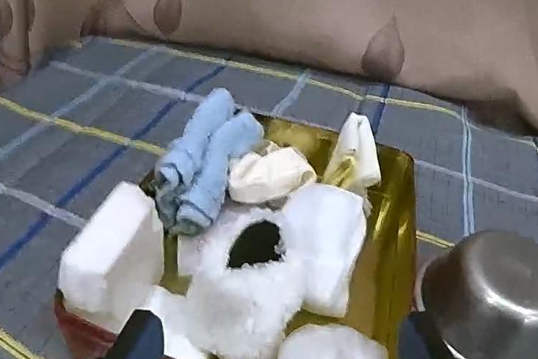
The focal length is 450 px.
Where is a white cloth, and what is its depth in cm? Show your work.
Location: (260, 178)
Edges: (230, 193), (303, 156)
Apparent size = sqrt((303 - 230)^2 + (193 - 156)^2) = 82 px
Real size ≈ 5.9 cm
Depth = focal length * real size / apparent size = 450 * 5.9 / 82 = 32.4 cm
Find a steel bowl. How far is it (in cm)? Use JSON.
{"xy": [494, 296], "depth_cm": 25.3}
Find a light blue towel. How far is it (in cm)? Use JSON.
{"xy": [200, 204], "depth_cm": 28.7}
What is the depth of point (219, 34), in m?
0.56
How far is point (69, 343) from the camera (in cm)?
20.8
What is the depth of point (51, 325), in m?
0.23
